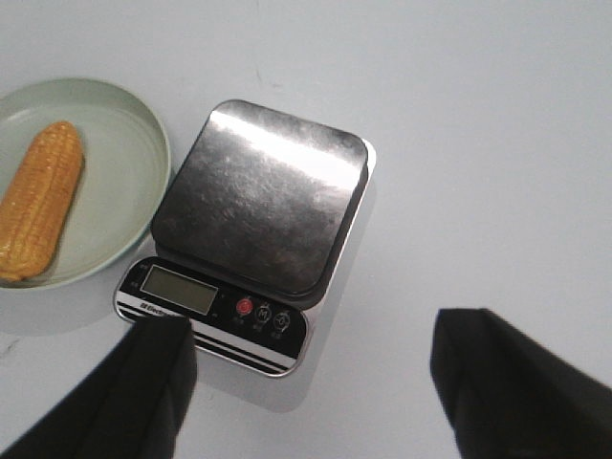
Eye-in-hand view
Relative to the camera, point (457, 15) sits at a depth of 0.50 m.
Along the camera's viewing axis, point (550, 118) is 0.44 m out.
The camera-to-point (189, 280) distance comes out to 0.35 m.
